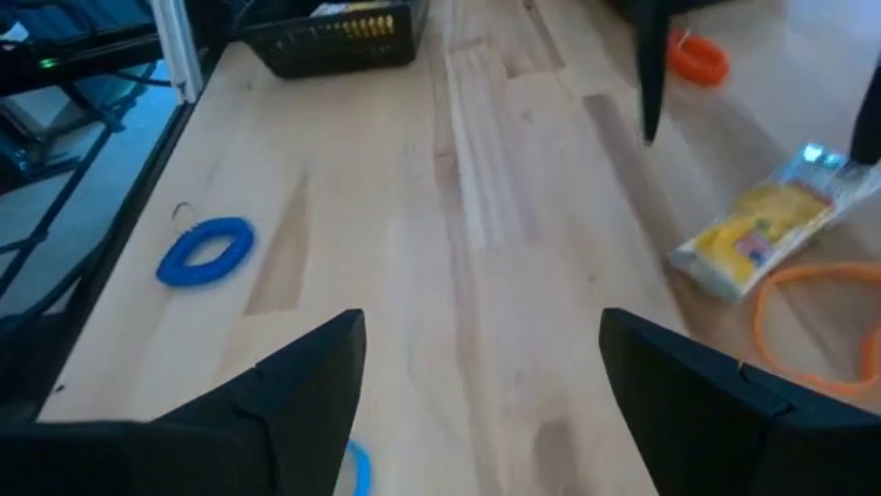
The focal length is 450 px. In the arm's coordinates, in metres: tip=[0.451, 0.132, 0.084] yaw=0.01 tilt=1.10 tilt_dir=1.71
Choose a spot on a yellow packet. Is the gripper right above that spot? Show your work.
Yellow packet: at (818, 185)
Going straight down, the gripper lands at: (532, 442)
Offset right in the image ≈ 0.141 m
Offset up in the image ≈ 0.095 m
Image right, in the arm's axes = (cos(yaw), sin(yaw)) = (cos(0.01), sin(0.01)) = (1.000, 0.010)
Image up, in the arm's axes = (-sin(yaw), cos(yaw)) = (-0.010, 1.000)
Move = offset right × image right + offset up × image up = 0.141 × (1.000, 0.010) + 0.095 × (-0.010, 1.000) = (0.140, 0.096) m
Goal = tip + move = (0.451, 0.132) + (0.140, 0.096) = (0.591, 0.228) m
Length of the move = √(0.140² + 0.096²) = 0.170 m
Lined up (within 0.02 m)? 0.170 ≥ 0.02, so no
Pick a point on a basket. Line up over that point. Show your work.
Basket: at (359, 40)
Going straight down, the gripper lands at: (532, 442)
Offset right in the image ≈ -0.094 m
Offset up in the image ≈ 0.296 m
Image right, in the arm's axes = (cos(yaw), sin(yaw)) = (cos(0.01), sin(0.01)) = (1.000, 0.010)
Image up, in the arm's axes = (-sin(yaw), cos(yaw)) = (-0.010, 1.000)
Move = offset right × image right + offset up × image up = -0.094 × (1.000, 0.010) + 0.296 × (-0.010, 1.000) = (-0.097, 0.295) m
Goal = tip + move = (0.451, 0.132) + (-0.097, 0.295) = (0.354, 0.427) m
Length of the move = √((-0.097)² + 0.295²) = 0.311 m
Lined up before the move (within 0.02 m)? 0.311 ≥ 0.02, so no
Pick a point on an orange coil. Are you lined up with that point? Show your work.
Orange coil: at (695, 57)
Going straight down, the gripper lands at: (532, 442)
Offset right in the image ≈ 0.138 m
Offset up in the image ≈ 0.235 m
Image right, in the arm's axes = (cos(yaw), sin(yaw)) = (cos(0.01), sin(0.01)) = (1.000, 0.010)
Image up, in the arm's axes = (-sin(yaw), cos(yaw)) = (-0.010, 1.000)
Move = offset right × image right + offset up × image up = 0.138 × (1.000, 0.010) + 0.235 × (-0.010, 1.000) = (0.136, 0.236) m
Goal = tip + move = (0.451, 0.132) + (0.136, 0.236) = (0.587, 0.368) m
Length of the move = √(0.136² + 0.236²) = 0.272 m
Lined up (within 0.02 m)? 0.272 ≥ 0.02, so no
